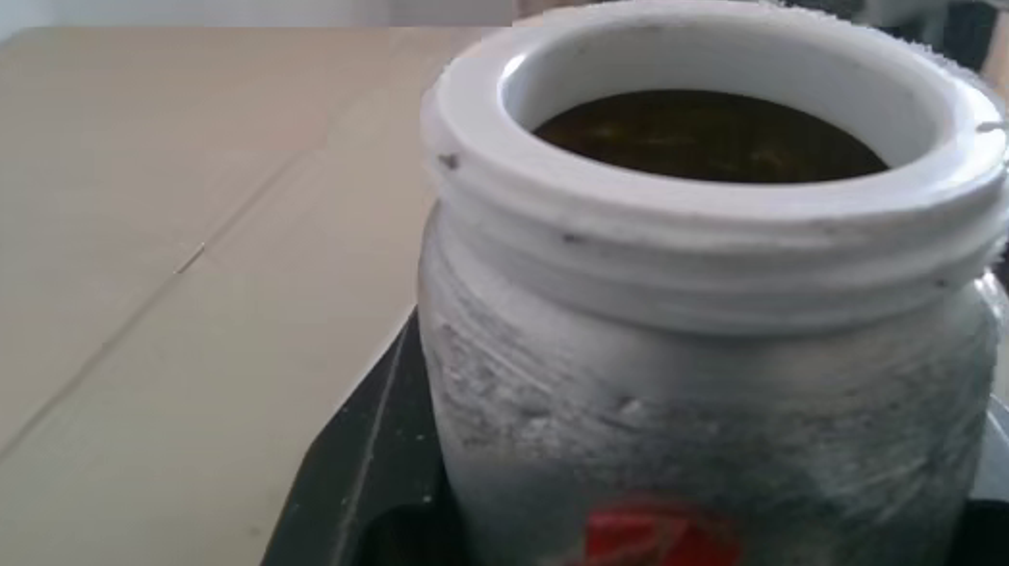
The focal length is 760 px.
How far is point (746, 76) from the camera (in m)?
0.07
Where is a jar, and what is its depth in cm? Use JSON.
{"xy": [763, 357], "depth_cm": 5.2}
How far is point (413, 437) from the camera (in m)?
0.06
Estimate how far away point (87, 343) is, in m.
0.32
